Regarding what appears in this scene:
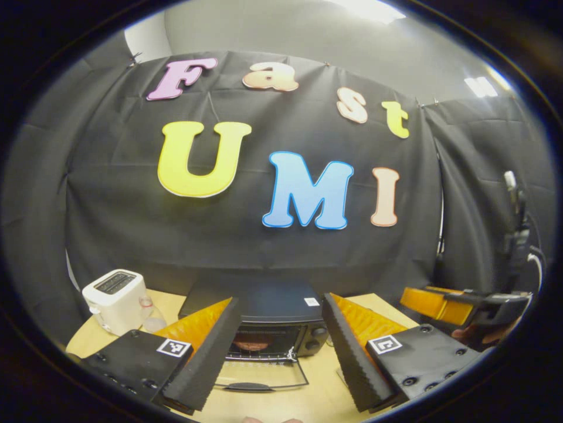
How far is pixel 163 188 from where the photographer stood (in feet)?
1.887

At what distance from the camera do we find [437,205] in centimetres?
86.4

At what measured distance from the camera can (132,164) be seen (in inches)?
21.13

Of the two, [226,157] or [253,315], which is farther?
[226,157]

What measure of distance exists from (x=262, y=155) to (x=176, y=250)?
0.512 metres

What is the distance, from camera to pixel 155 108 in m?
0.540

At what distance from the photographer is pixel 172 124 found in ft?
1.851

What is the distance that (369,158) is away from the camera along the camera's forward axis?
2.482 ft

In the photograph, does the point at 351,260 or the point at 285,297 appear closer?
the point at 285,297

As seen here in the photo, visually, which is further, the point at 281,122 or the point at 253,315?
the point at 281,122

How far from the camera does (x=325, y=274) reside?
0.744 meters

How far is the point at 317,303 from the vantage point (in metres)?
0.418

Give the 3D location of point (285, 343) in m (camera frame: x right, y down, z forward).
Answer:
(0.013, 0.366, 0.351)

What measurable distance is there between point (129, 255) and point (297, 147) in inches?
32.95

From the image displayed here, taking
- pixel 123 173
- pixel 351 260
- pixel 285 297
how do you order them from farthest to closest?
pixel 351 260 > pixel 123 173 > pixel 285 297

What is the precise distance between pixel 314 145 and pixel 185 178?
0.512 meters

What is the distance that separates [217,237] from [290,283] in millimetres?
314

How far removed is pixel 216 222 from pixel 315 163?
45.4 centimetres

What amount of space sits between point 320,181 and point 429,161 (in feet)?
2.481

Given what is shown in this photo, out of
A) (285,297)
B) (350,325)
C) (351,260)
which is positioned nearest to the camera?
(350,325)

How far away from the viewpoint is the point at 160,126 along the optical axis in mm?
557

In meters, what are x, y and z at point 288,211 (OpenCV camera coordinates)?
(0.025, 0.001, 0.700)

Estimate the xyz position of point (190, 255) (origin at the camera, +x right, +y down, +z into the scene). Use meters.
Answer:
(-0.336, 0.184, 0.617)
